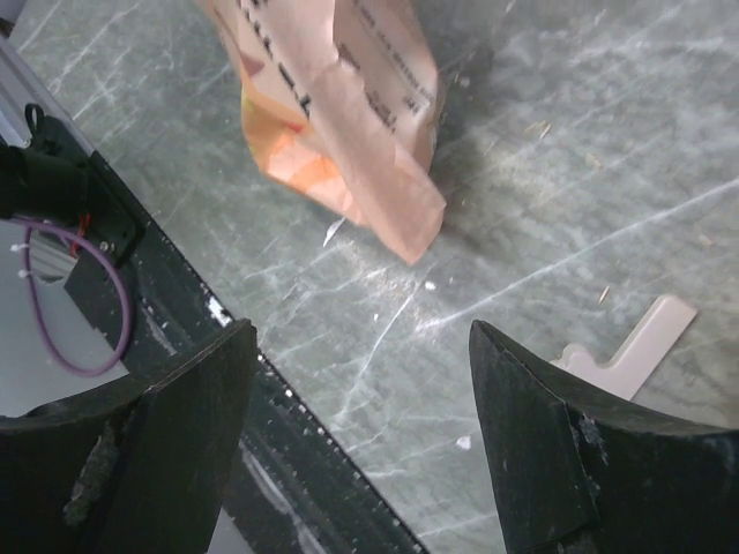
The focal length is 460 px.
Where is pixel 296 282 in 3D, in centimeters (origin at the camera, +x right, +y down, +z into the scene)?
(-6.5, 0.6, 35.7)

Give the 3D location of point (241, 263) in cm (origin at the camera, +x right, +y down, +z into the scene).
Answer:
(-11.4, -0.9, 38.0)

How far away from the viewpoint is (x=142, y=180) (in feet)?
1.421

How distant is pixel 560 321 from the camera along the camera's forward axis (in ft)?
0.918

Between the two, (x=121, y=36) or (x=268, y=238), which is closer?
(x=268, y=238)

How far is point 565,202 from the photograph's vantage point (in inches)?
11.11

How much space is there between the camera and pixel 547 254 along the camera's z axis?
0.285 m

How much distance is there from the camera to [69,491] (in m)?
0.061

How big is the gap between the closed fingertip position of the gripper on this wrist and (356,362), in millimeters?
190

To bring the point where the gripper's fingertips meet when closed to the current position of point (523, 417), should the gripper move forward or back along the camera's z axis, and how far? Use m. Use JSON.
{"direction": "back", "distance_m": 0.055}

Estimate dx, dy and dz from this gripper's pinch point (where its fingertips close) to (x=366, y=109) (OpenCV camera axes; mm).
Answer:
(0, -100, 73)

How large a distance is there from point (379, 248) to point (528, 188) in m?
0.110

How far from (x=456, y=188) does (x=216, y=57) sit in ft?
0.848

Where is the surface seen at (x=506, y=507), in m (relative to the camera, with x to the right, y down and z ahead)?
(0.030, 0.055, 0.107)

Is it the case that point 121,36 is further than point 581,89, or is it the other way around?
point 121,36

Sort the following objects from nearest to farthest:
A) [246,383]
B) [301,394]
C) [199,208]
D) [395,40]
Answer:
[246,383] < [395,40] < [301,394] < [199,208]

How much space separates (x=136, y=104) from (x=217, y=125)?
0.363 ft

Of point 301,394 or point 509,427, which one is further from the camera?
point 301,394

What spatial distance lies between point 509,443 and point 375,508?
0.251 metres

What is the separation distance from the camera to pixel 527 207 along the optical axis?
291 millimetres

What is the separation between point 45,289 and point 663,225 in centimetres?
56.3

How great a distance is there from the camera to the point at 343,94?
218 mm

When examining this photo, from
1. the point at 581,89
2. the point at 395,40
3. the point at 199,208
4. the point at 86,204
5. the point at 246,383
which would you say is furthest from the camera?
the point at 86,204

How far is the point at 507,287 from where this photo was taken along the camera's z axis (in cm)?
29.3

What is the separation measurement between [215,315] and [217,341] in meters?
0.283

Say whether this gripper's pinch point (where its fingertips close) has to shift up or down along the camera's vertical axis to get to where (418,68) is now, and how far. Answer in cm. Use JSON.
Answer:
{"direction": "up", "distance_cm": 13.1}

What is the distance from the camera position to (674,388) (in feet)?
0.833
